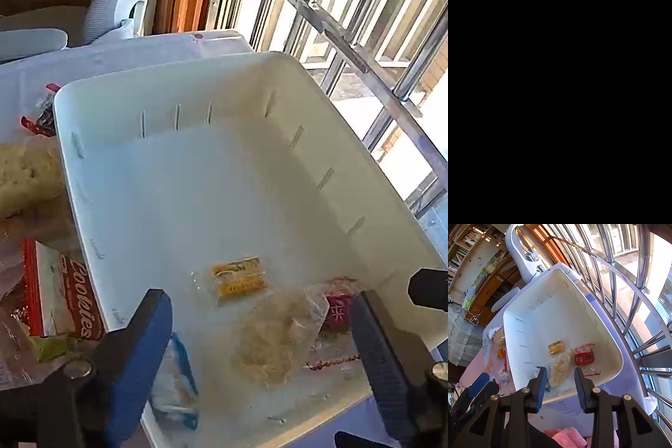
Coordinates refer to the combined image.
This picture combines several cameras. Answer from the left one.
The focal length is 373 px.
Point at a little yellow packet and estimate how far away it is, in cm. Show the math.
Location: (235, 275)
Edge pixels: (216, 284), (263, 271)
Apparent size = √((263 − 216)² + (284 − 271)²) = 49 px
True size ≈ 4.1 cm
Distance from the camera = focal length × true size / apparent size = 373 × 4.1 / 49 = 31.2 cm
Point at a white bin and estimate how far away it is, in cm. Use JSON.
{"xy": [115, 110], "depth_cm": 33.0}
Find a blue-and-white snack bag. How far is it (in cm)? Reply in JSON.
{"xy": [172, 378], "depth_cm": 24.9}
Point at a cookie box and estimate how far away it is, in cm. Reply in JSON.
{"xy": [66, 295], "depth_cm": 22.5}
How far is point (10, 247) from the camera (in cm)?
25.5
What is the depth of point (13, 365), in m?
0.224
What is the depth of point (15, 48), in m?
0.407
